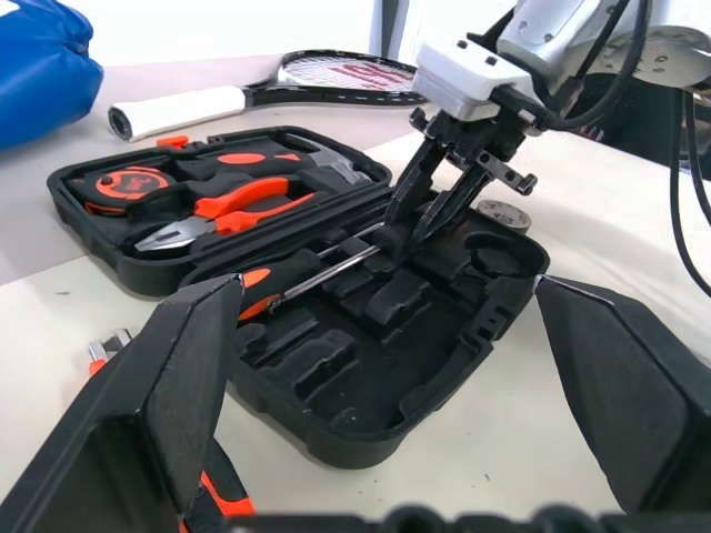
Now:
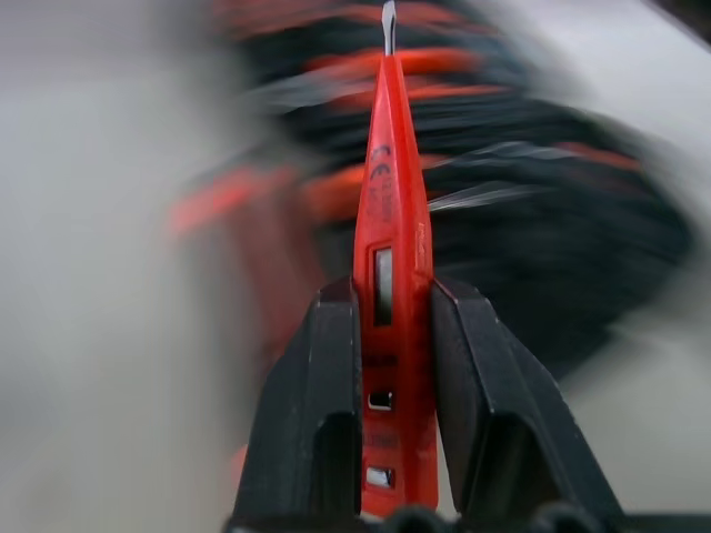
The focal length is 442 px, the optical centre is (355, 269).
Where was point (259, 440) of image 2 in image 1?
on the gripper
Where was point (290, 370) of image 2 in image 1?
on the gripper
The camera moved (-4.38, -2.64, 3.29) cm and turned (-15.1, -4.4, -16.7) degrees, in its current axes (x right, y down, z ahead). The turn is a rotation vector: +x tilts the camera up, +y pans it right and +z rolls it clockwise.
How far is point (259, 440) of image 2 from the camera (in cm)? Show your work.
In image 1: it moves with the camera, so can't triangulate
Depth: about 5.9 cm
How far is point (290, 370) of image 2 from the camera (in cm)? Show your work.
In image 1: it moves with the camera, so can't triangulate
Depth: about 6.7 cm
